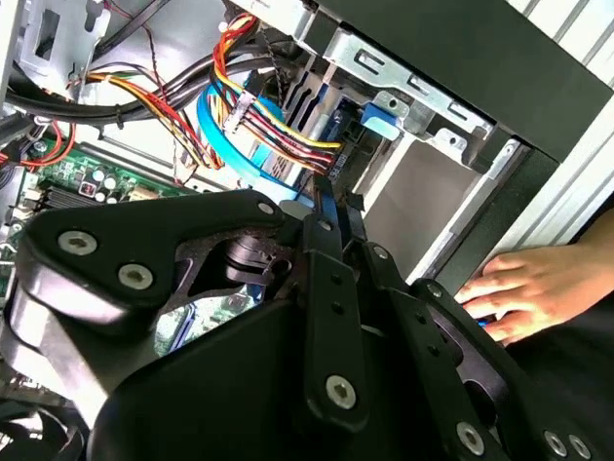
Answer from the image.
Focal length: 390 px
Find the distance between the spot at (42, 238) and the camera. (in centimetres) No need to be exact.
7 centimetres.
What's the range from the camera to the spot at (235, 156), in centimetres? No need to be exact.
16 centimetres.
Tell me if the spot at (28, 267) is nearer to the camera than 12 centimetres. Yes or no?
Yes.
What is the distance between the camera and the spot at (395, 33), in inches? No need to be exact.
6 inches.
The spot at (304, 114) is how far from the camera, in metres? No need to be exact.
0.22 metres.
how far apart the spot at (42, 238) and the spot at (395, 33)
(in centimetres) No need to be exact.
13 centimetres.
